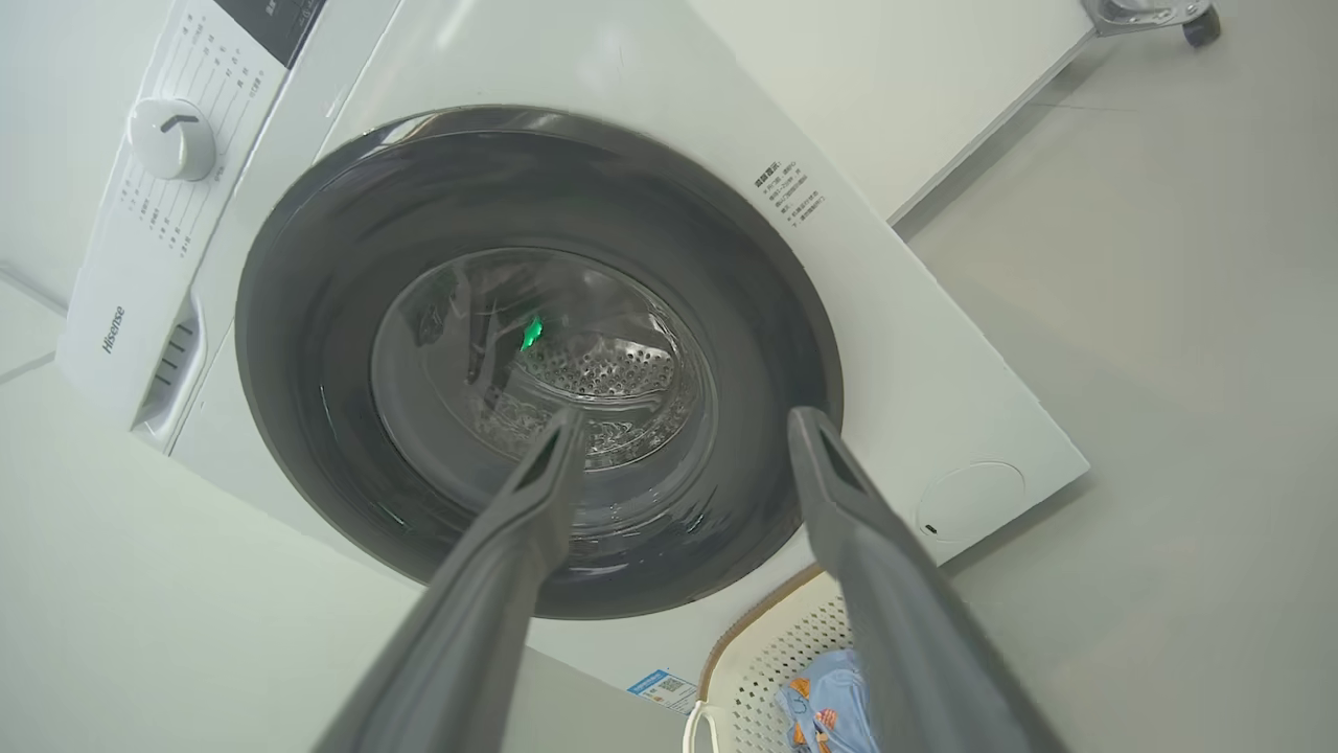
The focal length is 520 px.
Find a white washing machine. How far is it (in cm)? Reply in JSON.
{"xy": [476, 215], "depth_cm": 33.3}
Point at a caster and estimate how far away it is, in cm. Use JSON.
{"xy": [1200, 29], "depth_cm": 70.0}
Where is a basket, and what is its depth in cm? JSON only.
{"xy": [791, 629], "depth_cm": 54.8}
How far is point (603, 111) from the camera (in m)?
0.325
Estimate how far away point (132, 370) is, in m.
0.404
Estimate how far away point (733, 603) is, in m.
0.550
